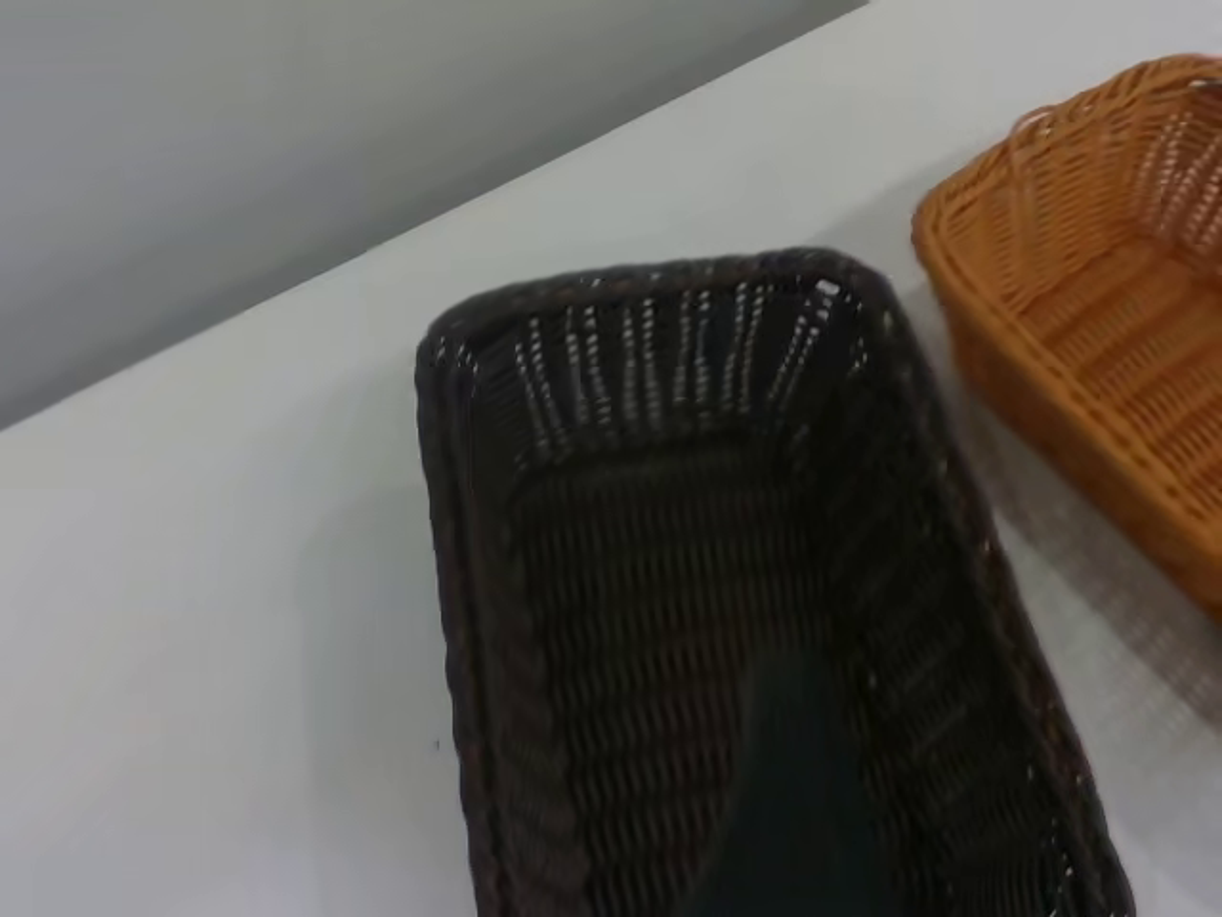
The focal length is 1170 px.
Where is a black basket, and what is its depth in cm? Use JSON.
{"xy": [694, 467], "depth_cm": 56.0}
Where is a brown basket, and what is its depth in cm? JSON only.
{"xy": [1072, 249], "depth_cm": 59.5}
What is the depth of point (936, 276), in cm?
51.9
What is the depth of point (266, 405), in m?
0.605
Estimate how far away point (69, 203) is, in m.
0.618
